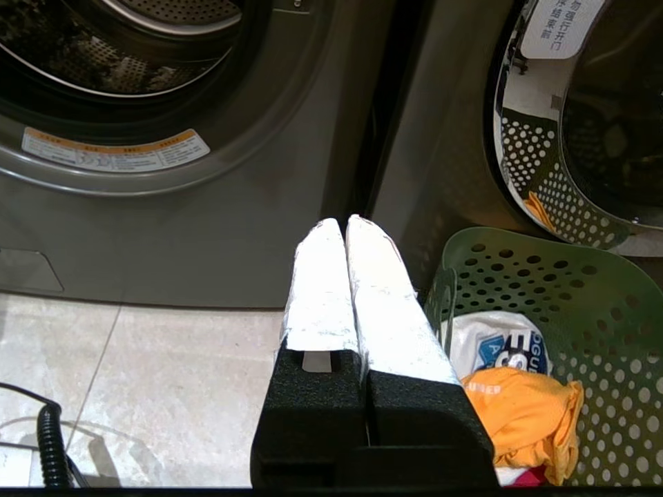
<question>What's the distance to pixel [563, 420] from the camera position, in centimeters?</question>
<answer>62</answer>
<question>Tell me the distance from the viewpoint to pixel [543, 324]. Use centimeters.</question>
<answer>73</answer>
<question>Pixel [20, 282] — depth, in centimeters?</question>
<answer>74</answer>
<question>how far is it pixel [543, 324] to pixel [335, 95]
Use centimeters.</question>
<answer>50</answer>
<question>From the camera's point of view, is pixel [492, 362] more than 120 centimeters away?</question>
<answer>no</answer>
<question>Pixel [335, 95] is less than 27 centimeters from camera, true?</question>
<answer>no</answer>
